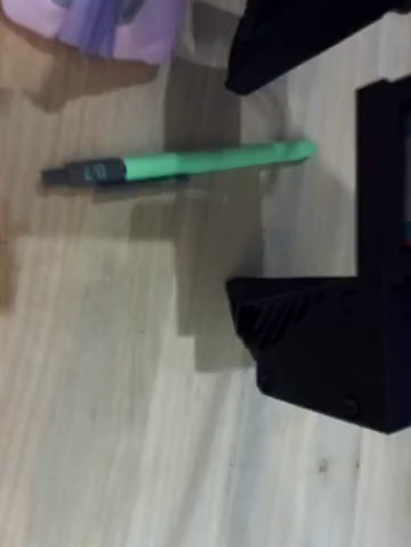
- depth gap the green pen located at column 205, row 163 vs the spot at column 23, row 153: 3 cm
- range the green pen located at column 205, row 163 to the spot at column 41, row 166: 7 cm
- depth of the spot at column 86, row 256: 18 cm
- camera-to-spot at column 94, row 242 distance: 18 cm
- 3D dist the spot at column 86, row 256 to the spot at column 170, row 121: 8 cm
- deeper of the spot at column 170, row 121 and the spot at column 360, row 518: the spot at column 360, row 518
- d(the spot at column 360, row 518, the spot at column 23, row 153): 26 cm
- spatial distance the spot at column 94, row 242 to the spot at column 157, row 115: 7 cm
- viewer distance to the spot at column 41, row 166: 17 cm
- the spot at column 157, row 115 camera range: 19 cm
